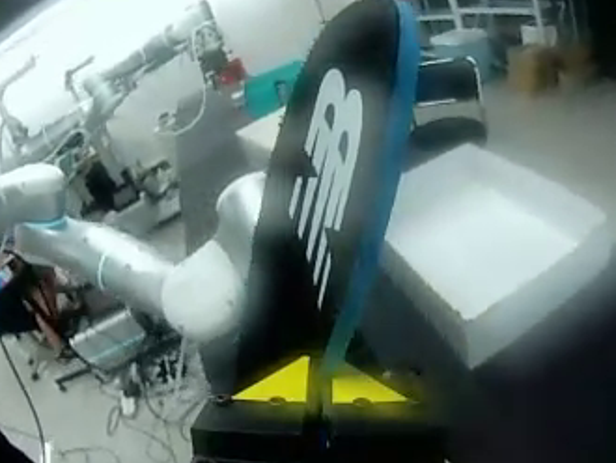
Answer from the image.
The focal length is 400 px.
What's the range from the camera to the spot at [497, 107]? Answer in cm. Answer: about 279.2 centimetres
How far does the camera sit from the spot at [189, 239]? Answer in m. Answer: about 1.099 metres
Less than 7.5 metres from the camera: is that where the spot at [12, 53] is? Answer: yep
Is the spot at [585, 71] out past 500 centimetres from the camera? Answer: nope
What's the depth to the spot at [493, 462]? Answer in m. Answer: about 0.356 metres
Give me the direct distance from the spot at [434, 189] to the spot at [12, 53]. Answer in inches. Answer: about 187.5 inches
